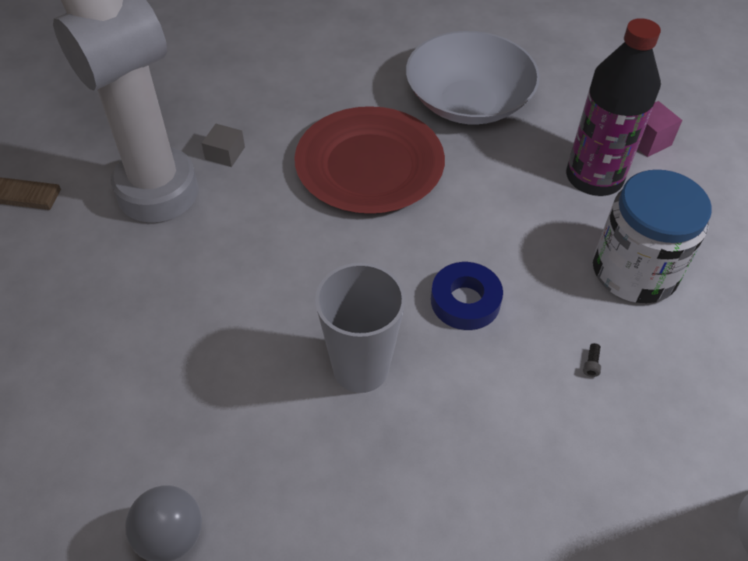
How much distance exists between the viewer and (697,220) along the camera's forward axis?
69.0 centimetres

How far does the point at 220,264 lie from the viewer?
79.0 cm

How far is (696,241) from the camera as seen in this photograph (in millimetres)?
699

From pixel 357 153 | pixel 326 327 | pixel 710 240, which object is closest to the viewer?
pixel 326 327

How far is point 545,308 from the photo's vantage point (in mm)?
761

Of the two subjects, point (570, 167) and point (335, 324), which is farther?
point (570, 167)

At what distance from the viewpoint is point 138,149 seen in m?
0.76

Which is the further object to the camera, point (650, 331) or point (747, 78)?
point (747, 78)

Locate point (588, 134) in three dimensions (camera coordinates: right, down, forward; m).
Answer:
(0.218, -0.148, 0.799)

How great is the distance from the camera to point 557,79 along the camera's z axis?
96.5 centimetres

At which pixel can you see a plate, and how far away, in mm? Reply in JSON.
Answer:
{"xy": [369, 160], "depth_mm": 874}

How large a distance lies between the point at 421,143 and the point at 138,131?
309 millimetres

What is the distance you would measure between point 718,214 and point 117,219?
2.078 feet

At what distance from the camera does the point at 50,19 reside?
102.9 cm

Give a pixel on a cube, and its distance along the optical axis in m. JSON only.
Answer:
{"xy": [659, 130], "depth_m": 0.858}

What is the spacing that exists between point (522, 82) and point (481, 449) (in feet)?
1.52

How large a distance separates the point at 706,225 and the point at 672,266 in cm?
4.7

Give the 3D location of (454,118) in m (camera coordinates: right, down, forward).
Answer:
(0.090, -0.180, 0.877)

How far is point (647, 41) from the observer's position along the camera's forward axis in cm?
71.1
